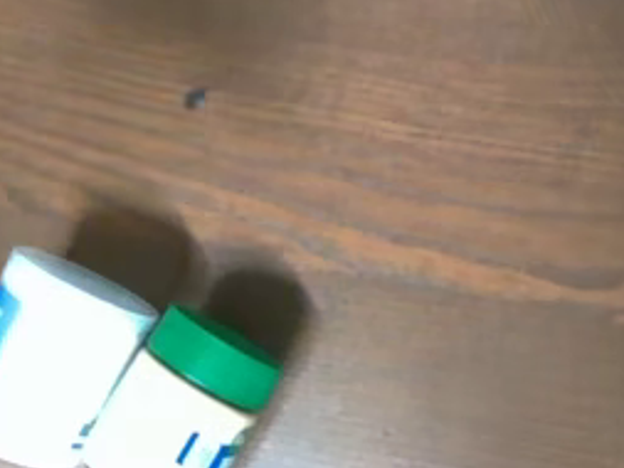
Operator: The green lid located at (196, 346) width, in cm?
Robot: 3.2 cm.
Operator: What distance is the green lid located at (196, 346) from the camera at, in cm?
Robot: 38.0 cm.
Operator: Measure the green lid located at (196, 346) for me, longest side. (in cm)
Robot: 6.5 cm.
